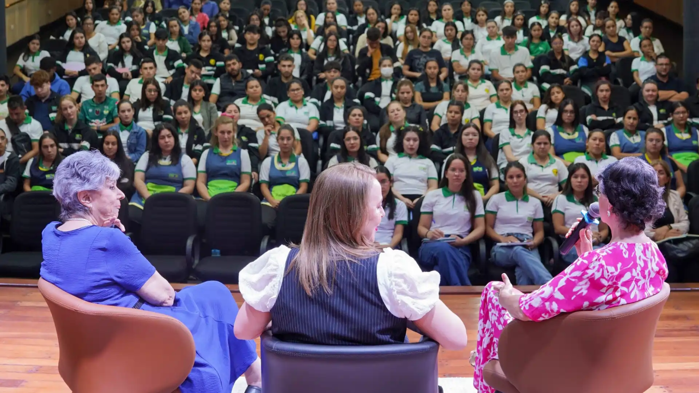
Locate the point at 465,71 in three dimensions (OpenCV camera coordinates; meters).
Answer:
(1.18, -1.28, 6.75)

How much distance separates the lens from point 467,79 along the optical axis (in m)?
6.41

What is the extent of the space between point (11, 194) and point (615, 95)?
17.1 ft

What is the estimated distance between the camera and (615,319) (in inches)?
61.2

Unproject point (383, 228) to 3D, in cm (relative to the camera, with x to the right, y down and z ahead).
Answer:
(23, 21, 435)

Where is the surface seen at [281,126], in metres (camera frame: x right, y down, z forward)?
(-0.49, -0.51, 4.83)

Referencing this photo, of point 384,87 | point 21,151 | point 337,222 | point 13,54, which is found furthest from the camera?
point 13,54

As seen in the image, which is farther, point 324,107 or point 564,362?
point 324,107

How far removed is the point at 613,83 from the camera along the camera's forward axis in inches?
268

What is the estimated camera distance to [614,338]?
5.20 ft

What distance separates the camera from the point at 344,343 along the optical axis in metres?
1.46

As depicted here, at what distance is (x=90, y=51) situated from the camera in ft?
23.6

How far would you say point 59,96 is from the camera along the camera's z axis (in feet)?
19.5

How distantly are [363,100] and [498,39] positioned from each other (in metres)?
1.99

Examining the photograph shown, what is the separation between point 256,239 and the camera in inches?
166

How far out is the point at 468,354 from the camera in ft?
9.46

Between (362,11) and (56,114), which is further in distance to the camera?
(362,11)

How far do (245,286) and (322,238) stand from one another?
8.2 inches

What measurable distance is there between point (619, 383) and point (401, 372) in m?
0.61

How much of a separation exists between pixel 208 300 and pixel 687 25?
6.53m

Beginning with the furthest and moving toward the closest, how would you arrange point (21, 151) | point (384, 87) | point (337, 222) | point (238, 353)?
1. point (384, 87)
2. point (21, 151)
3. point (238, 353)
4. point (337, 222)

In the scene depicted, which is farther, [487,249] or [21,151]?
[21,151]

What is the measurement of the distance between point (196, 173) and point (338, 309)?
3588 millimetres
